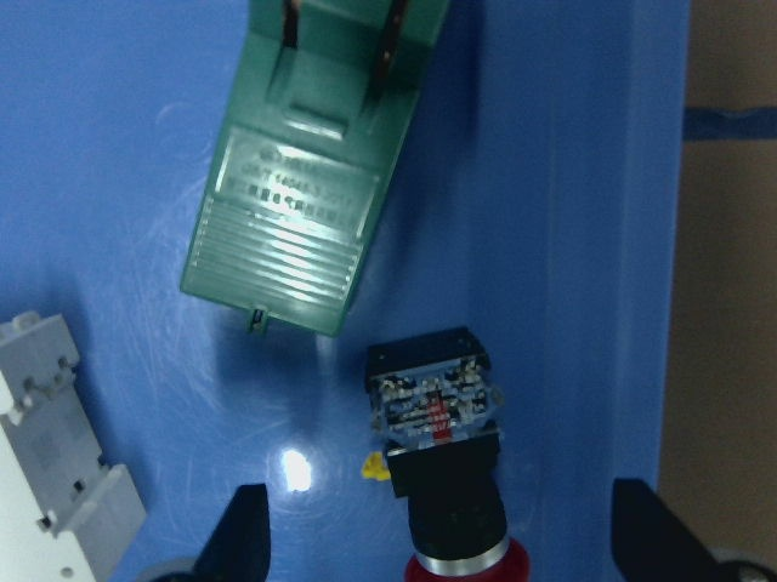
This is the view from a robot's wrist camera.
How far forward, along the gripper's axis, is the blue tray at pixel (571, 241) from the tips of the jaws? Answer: I'd say 0.7 in.
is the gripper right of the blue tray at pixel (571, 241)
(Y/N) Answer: N
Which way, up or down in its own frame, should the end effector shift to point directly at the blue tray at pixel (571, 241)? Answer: Go up.
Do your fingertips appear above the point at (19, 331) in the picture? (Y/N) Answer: N.
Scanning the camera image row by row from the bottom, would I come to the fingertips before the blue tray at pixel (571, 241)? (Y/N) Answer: Y.
